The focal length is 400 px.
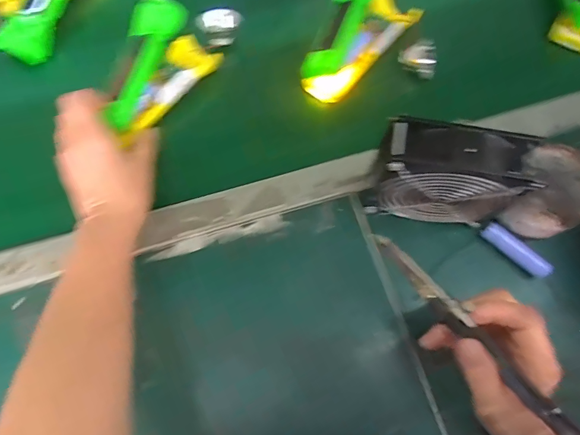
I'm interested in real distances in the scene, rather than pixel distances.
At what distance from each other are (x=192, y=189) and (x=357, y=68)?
0.244m

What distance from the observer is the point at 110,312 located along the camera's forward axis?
0.315 metres

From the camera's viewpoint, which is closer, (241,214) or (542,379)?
(542,379)

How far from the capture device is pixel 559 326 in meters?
0.391

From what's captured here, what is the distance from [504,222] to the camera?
39.6 centimetres

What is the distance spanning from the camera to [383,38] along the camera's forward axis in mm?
449

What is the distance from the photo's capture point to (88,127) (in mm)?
365

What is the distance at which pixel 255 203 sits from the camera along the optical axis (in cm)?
41.3

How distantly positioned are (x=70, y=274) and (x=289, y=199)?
0.209 metres

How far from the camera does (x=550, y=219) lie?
0.359 m

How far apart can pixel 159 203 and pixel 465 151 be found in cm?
35.5

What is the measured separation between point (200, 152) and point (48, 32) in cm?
21.9

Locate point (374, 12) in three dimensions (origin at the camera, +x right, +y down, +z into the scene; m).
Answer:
(0.100, -0.245, 0.471)

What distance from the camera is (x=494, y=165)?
30.3 centimetres

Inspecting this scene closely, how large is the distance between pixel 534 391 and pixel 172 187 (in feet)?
1.370

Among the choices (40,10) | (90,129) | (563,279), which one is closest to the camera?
(90,129)

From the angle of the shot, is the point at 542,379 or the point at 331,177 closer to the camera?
the point at 542,379

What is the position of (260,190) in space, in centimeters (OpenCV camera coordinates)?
(-3.1, -2.8, 41.3)

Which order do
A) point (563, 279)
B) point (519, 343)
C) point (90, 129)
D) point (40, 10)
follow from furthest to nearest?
point (40, 10)
point (563, 279)
point (90, 129)
point (519, 343)

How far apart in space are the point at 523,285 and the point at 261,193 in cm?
27.8

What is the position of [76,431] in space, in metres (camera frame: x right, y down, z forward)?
(-0.124, 0.124, 0.236)

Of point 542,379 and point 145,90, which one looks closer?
point 542,379

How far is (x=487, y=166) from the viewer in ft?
0.983
